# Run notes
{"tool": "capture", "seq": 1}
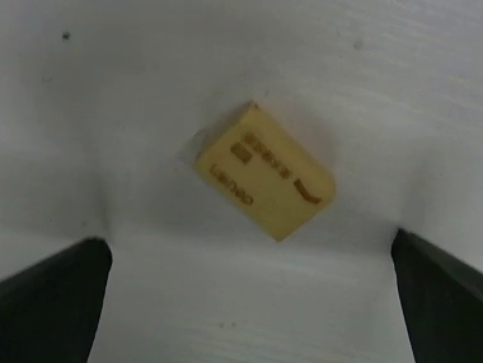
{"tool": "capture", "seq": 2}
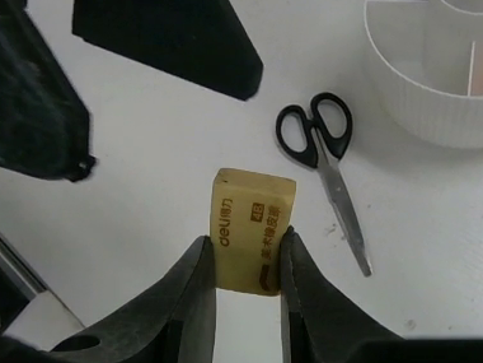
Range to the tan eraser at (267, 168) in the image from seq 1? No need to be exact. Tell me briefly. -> Estimated at 5 inches.
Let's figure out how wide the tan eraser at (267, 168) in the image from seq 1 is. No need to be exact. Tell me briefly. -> Best guess: 1 inch.
